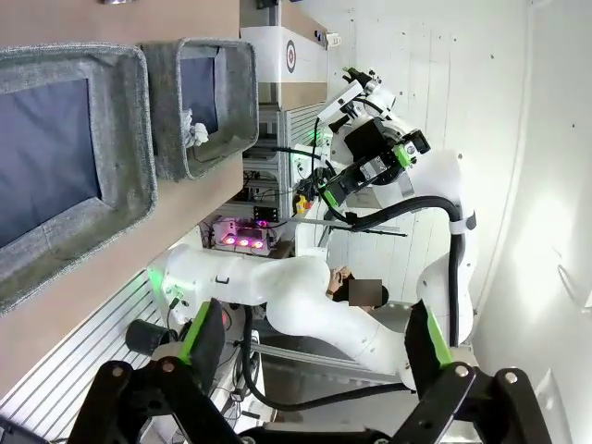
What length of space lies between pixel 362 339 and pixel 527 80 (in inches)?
126.15

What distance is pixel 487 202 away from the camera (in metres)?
3.119

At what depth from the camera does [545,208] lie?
228.5 cm

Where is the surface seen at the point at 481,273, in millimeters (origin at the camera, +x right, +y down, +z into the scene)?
(2074, 528, 3432)

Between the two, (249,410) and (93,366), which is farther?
(249,410)

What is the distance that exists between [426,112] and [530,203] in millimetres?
1325

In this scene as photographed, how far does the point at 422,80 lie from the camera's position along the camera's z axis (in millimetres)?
2889

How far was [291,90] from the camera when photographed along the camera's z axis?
1.714 meters

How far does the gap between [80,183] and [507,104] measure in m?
3.463

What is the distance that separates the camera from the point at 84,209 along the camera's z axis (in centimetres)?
37.3

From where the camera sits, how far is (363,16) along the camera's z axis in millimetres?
2787

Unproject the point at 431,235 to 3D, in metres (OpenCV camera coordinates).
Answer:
(1.397, 0.087, 3.382)

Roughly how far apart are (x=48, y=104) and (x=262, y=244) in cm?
213.7

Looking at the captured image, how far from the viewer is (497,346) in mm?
2903

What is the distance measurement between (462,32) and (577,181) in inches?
69.82

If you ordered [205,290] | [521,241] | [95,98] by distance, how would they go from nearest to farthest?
1. [95,98]
2. [205,290]
3. [521,241]

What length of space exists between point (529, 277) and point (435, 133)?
164.0 centimetres

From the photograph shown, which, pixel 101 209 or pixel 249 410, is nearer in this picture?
pixel 101 209

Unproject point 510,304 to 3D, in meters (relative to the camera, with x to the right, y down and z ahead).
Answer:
(2.067, 0.763, 2.794)

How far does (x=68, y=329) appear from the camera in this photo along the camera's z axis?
1.183ft

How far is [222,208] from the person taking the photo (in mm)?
1990

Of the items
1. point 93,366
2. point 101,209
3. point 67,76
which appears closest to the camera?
point 67,76

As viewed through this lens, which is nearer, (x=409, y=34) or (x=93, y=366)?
(x=93, y=366)
